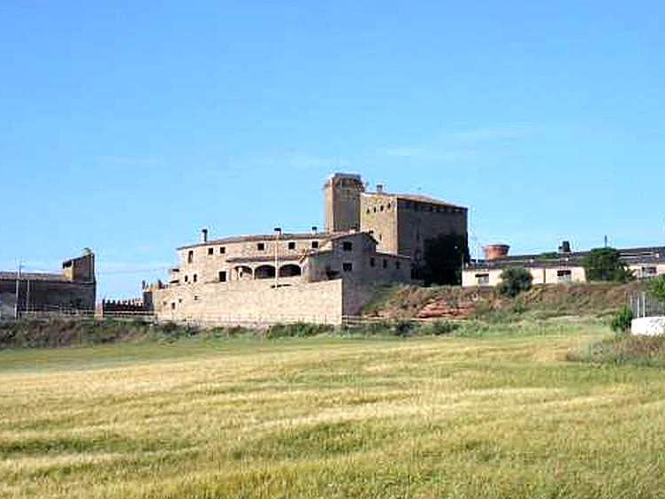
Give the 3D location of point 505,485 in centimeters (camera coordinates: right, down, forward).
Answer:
(164, 224, 967)

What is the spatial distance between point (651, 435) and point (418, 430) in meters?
3.04

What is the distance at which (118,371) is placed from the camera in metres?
34.6

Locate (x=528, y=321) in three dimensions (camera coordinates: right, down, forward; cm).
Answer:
(1200, 442, 6248)

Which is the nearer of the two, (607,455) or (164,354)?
(607,455)

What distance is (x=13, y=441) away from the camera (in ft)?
46.1

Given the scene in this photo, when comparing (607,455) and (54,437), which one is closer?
(607,455)

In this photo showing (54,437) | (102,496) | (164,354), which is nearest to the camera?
(102,496)

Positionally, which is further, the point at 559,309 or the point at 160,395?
the point at 559,309

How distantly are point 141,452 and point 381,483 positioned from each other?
4.06 metres

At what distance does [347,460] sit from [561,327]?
44.2 meters

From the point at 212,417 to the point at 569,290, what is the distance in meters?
61.0

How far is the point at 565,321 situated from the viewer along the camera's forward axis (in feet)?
194

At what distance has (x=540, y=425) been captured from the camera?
13.9 m

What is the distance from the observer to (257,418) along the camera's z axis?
52.8ft

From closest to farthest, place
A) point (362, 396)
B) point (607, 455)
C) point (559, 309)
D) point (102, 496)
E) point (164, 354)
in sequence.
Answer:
point (102, 496)
point (607, 455)
point (362, 396)
point (164, 354)
point (559, 309)

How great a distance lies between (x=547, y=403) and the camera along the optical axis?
17258 millimetres

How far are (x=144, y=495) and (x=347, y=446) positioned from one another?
13.9 ft

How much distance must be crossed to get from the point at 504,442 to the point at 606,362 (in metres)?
16.9

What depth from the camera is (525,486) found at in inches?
381

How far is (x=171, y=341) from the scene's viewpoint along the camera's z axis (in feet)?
254

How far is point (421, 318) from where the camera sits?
243 feet

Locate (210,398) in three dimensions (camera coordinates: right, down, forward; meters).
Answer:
(-2.44, 2.97, 20.29)
